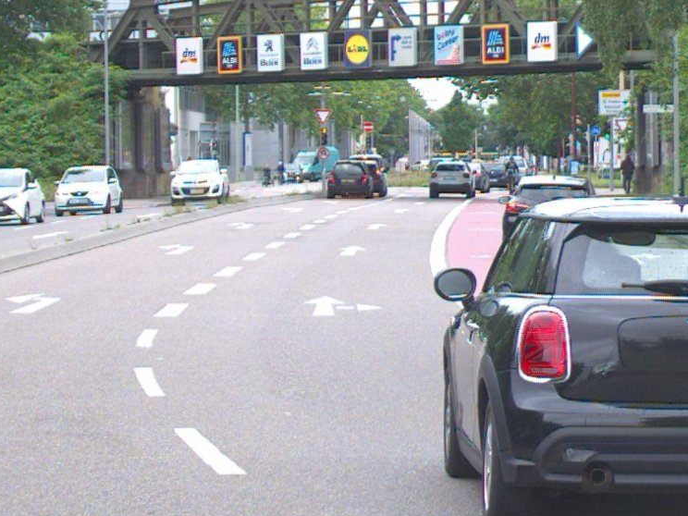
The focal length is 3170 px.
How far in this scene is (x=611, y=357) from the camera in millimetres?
12363

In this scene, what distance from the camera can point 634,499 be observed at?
1242 centimetres

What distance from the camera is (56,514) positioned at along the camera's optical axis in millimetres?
14281

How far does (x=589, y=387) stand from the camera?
12.4 metres

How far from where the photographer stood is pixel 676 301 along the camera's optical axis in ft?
40.8

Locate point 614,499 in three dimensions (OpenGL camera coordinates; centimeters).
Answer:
(104, -93, -1222)

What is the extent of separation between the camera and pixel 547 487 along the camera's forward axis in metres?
12.4

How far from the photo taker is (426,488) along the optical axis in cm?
1550

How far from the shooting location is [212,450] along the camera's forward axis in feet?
57.9

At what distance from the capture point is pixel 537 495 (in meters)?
12.3
